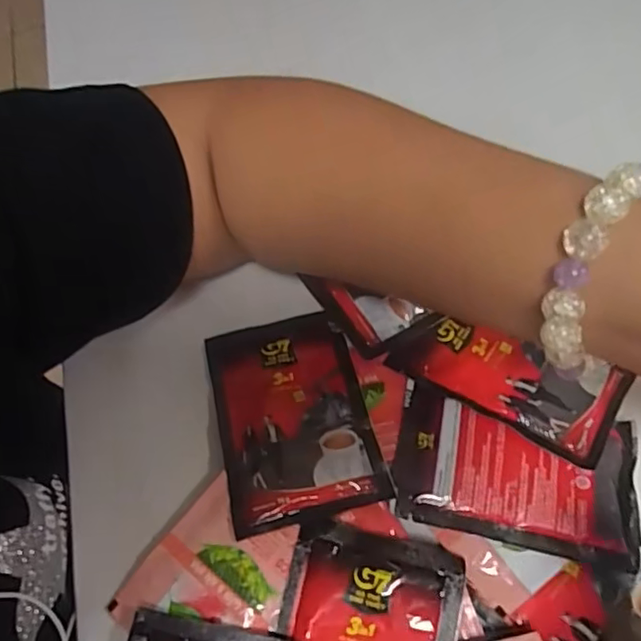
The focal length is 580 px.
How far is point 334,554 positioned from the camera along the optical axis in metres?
0.232

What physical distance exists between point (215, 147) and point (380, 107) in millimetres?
69

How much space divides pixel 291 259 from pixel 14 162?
0.123m

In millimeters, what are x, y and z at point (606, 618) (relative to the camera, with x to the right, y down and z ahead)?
(111, 115, 226)

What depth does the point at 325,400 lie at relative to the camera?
0.264 m

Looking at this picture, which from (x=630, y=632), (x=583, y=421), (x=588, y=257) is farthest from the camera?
(x=583, y=421)

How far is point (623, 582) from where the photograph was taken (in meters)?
0.232

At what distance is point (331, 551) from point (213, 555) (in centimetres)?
4.9

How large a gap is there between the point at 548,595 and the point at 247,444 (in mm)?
135

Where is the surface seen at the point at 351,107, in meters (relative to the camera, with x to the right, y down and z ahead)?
(0.012, -0.086, 0.235)

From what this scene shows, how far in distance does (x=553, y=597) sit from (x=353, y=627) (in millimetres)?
80

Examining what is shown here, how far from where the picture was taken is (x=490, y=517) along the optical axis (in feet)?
0.788

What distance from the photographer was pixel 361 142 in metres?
0.226

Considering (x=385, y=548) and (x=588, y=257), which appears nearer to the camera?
(x=588, y=257)

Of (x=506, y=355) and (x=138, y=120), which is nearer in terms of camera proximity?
(x=138, y=120)

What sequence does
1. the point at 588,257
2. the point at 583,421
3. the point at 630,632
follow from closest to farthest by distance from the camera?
1. the point at 588,257
2. the point at 630,632
3. the point at 583,421

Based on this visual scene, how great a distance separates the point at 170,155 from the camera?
252mm

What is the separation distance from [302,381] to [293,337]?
26mm

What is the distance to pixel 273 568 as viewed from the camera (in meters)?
0.232

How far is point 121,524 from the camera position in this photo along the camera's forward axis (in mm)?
246

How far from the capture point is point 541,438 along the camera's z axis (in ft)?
0.828

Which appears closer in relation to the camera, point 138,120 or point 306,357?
point 138,120

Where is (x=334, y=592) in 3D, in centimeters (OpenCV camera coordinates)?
(0.6, 10.7, 22.6)
